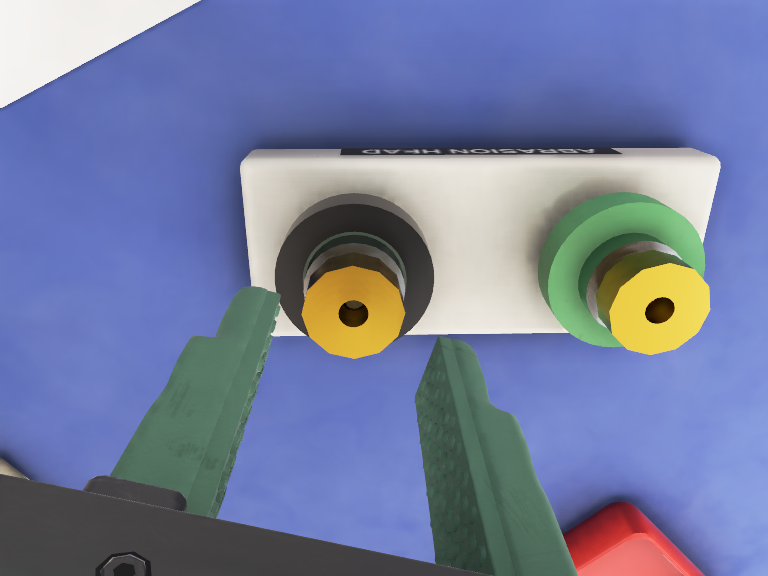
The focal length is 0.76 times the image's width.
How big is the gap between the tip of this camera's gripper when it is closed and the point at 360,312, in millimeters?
29

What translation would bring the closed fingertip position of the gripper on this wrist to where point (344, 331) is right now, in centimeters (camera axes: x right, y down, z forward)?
(-0.3, -0.2, 2.1)

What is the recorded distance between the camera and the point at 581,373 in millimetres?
267

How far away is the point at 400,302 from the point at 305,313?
0.03 metres

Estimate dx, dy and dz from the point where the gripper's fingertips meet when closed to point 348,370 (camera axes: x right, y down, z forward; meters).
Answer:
(-0.007, 0.022, 0.111)

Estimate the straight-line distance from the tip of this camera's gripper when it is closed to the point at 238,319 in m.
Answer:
0.04

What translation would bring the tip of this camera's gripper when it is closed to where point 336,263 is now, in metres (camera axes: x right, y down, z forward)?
(-0.005, -0.022, 0.017)

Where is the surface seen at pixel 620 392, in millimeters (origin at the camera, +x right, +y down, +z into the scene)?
(109, 48, 272)

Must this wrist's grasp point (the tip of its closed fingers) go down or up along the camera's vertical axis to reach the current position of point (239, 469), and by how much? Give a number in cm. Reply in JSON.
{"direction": "down", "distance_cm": 7.2}

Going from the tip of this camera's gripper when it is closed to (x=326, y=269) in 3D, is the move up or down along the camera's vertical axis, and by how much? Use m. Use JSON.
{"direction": "up", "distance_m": 0.021}

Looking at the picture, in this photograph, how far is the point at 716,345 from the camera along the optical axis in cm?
26.3

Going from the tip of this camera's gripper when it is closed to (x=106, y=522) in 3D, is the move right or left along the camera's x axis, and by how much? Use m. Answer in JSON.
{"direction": "left", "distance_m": 0.018}

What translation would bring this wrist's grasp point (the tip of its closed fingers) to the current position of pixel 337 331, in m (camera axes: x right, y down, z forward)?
(-0.005, -0.002, 0.021)

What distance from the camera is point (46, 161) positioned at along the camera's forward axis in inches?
8.74

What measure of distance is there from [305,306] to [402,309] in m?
0.03

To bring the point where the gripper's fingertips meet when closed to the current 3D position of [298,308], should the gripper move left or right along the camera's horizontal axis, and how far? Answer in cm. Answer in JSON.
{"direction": "left", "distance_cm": 2.0}

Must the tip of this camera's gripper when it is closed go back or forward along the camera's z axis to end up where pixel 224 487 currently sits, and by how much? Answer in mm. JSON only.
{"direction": "back", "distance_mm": 58}

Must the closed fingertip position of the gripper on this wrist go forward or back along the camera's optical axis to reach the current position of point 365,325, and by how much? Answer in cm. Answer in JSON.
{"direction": "forward", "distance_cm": 2.0}

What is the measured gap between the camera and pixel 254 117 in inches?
8.57

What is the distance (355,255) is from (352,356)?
3.0 cm
